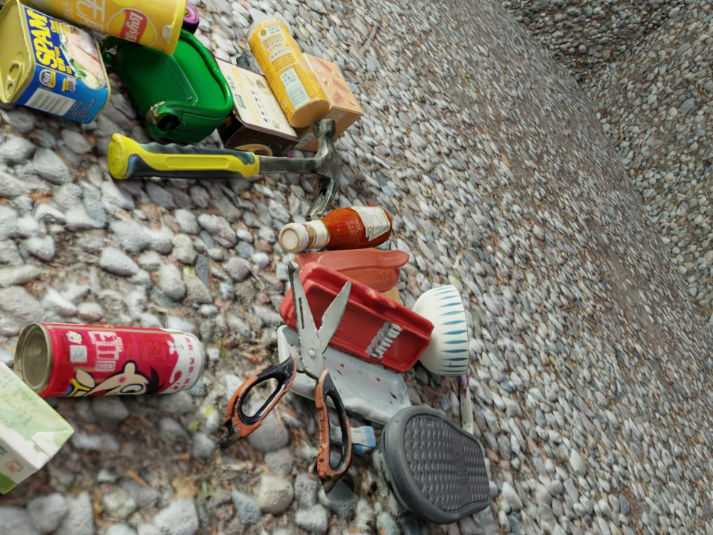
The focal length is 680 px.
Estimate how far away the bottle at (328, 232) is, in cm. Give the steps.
Edge pixels: (278, 235), (392, 225)
Actual span ≈ 14.3 cm
Span in pixels = sqrt((392 - 278)^2 + (235 - 225)^2) = 114 px
Distance = focal length * actual span / span in pixels = 680 * 14.3 / 114 = 85.3 cm
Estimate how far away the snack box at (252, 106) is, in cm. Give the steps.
Edge pixels: (215, 58), (292, 149)
Actual span ≈ 15.1 cm
Span in pixels = sqrt((292 - 215)^2 + (149 - 58)^2) = 119 px
Distance = focal length * actual span / span in pixels = 680 * 15.1 / 119 = 86.3 cm
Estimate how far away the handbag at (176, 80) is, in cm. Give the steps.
Edge pixels: (115, 37), (180, 142)
Actual span ≈ 13.9 cm
Span in pixels = sqrt((180 - 115)^2 + (142 - 37)^2) = 123 px
Distance = focal length * actual span / span in pixels = 680 * 13.9 / 123 = 76.8 cm
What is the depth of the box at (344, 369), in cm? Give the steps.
Edge pixels: (291, 266), (366, 419)
Actual span ≈ 18.9 cm
Span in pixels = sqrt((366 - 291)^2 + (419 - 266)^2) = 170 px
Distance = focal length * actual span / span in pixels = 680 * 18.9 / 170 = 75.6 cm
